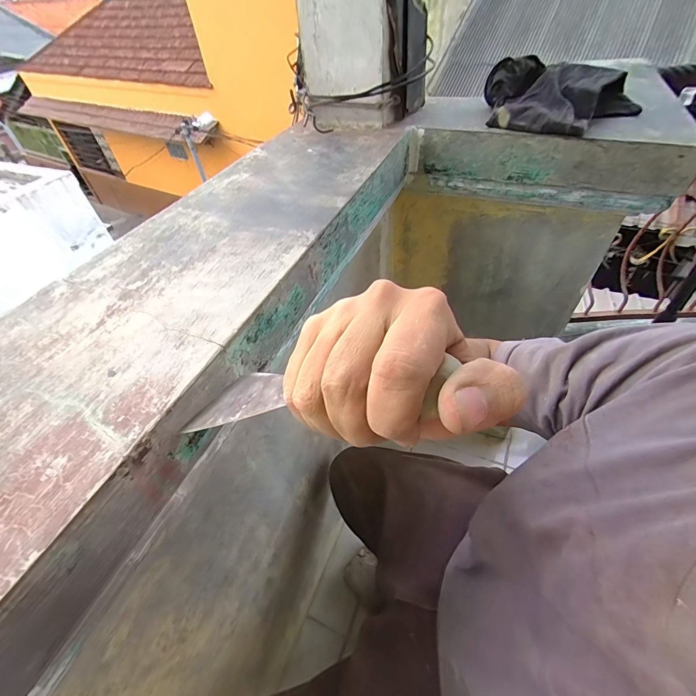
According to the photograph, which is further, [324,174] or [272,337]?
[324,174]

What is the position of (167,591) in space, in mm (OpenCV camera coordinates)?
(-184, 248, 354)

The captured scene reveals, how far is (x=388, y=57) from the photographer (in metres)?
0.54

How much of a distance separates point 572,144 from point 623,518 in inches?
22.65

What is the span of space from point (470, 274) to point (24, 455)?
78.5 centimetres

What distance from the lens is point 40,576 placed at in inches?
7.07

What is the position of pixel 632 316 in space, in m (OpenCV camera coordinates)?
(1.187, -0.132, 1.445)

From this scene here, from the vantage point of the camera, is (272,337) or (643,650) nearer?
(643,650)

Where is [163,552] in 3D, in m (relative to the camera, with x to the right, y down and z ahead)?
(-0.178, 0.197, 0.334)

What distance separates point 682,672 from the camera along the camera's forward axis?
146mm

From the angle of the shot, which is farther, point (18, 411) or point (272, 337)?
point (272, 337)

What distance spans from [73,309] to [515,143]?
0.65m

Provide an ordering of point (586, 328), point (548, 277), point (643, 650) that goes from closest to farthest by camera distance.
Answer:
1. point (643, 650)
2. point (548, 277)
3. point (586, 328)

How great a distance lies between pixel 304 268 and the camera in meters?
0.37

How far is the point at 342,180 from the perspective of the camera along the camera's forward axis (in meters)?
0.47

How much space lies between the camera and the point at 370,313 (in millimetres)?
146

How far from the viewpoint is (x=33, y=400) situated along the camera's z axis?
9.78 inches

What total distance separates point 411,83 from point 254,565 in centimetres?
82.0

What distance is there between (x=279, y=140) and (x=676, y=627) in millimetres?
725

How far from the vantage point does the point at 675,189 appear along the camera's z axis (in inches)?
21.45

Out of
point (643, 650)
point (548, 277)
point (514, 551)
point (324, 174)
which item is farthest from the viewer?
point (548, 277)

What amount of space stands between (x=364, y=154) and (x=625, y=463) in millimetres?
507

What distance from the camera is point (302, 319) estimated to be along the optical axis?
40.1 centimetres
